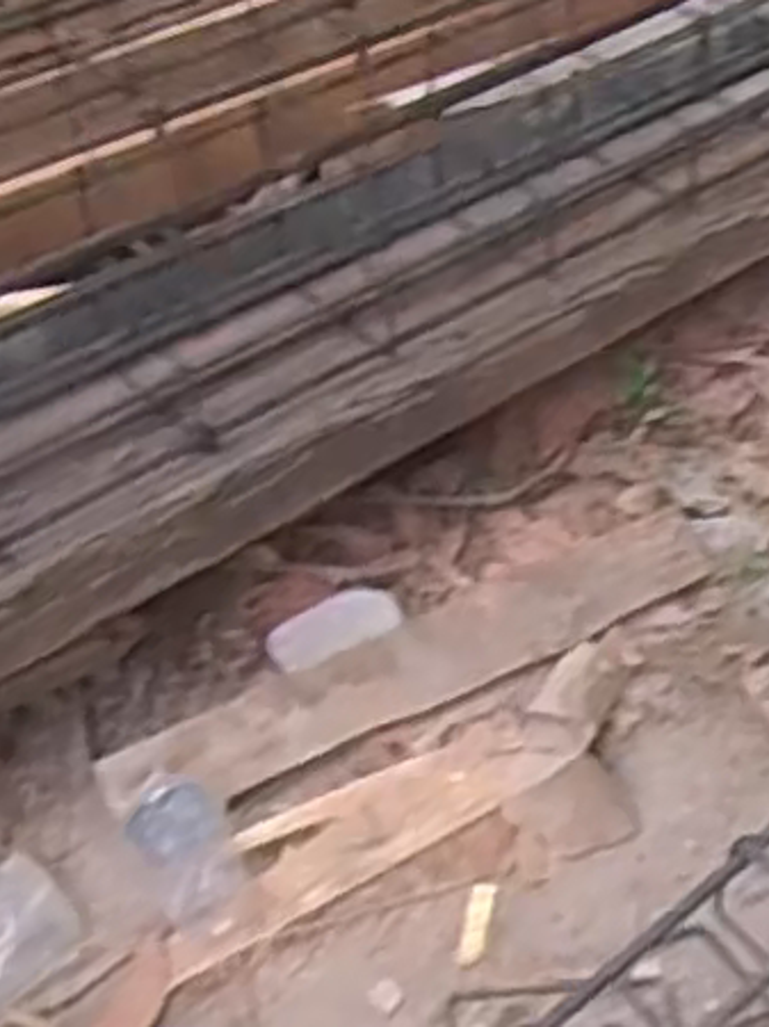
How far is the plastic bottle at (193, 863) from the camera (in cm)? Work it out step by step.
Edge pixels: (157, 779), (227, 926)
Real span ≈ 10.6 cm
Span in pixels = √((227 - 157)² + (926 - 779)²) = 163 px
Focal length ≈ 1410 px
Distance = focal length · real span / span in pixels = 1410 · 10.6 / 163 = 91.7 cm
